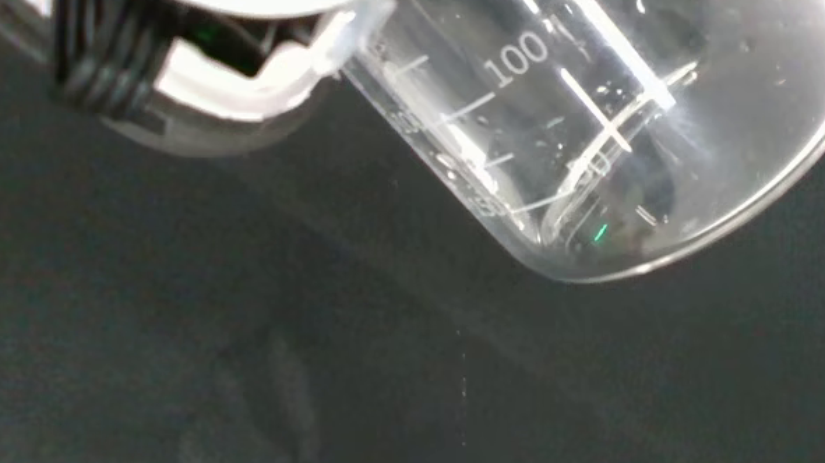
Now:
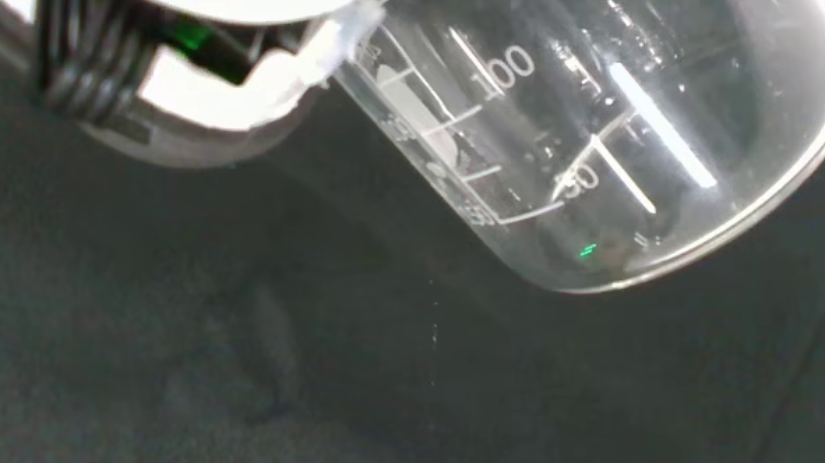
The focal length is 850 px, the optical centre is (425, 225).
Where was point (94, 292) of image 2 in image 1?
[105, 346]
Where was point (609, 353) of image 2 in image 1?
[653, 409]
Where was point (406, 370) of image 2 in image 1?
[433, 427]
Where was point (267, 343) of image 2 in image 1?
[284, 399]
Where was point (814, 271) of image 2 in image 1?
out of view
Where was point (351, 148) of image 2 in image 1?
[367, 195]
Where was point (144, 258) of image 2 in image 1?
[156, 310]
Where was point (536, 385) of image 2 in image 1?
[576, 444]
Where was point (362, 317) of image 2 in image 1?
[384, 370]
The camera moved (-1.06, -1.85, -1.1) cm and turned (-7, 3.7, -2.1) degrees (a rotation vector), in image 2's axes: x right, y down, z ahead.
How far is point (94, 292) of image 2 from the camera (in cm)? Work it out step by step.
Match in image 1: (105, 346)
Lens distortion: small
Without the rotation = (105, 346) rotated by (7, -3.7, 2.1) degrees = (41, 230)
Shift in y = 230 - 292 = -62 px
Pixels from centre = 230 - 225 = 5 px
Depth = (focal length * move down - pixels from centre * move ahead) / shift = (850 * (-1.85) - 5 * (-1.1)) / (-62) = (-1572.5 - (-5.5)) / (-62) = -1567 / (-62) = 25.3 cm
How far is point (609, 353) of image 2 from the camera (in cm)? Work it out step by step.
Match in image 1: (653, 409)
Lens distortion: small
Without the rotation = (653, 409) rotated by (7, -3.7, 2.1) degrees = (587, 308)
Shift in y = 308 - 353 = -45 px
Pixels from centre = 308 - 225 = 83 px
Depth = (focal length * move down - pixels from centre * move ahead) / shift = (850 * (-1.85) - 83 * (-1.1)) / (-45) = (-1572.5 - (-91.3)) / (-45) = -1481.2 / (-45) = 32.9 cm
